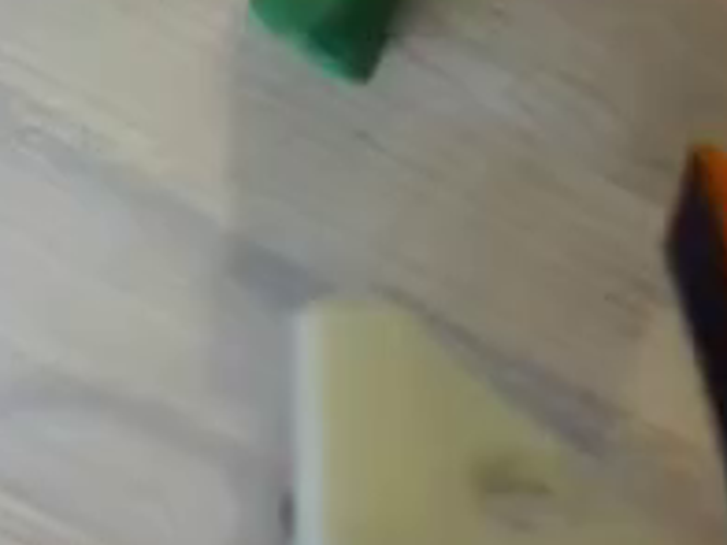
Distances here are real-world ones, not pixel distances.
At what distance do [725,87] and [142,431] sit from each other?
14.9 centimetres

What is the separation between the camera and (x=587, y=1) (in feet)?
0.928

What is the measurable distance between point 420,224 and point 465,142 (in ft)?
0.067

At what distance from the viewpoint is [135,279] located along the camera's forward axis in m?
0.295

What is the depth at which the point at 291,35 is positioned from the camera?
27.2cm

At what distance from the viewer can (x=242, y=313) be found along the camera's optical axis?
11.79 inches

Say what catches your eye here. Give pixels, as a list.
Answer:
- bare holder [417, 532]

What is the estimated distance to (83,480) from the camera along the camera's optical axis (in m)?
0.310

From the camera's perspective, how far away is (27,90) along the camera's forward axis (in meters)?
0.280

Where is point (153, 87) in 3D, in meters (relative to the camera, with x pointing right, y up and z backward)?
(-0.044, 0.039, -0.281)

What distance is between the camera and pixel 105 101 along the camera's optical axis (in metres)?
0.281

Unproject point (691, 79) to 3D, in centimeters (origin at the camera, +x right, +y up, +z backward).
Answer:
(7.0, 4.1, -29.0)

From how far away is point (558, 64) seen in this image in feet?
0.940

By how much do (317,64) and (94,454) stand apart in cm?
10.3

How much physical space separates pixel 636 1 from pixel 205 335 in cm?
11.7
